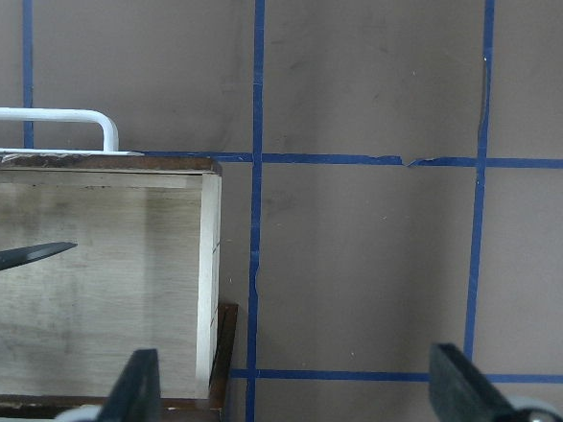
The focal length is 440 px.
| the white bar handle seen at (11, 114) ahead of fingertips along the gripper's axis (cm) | 17 |
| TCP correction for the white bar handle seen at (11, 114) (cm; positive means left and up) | [19, 10] |
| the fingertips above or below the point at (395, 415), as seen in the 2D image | above |
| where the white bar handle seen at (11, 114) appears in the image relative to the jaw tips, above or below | above |
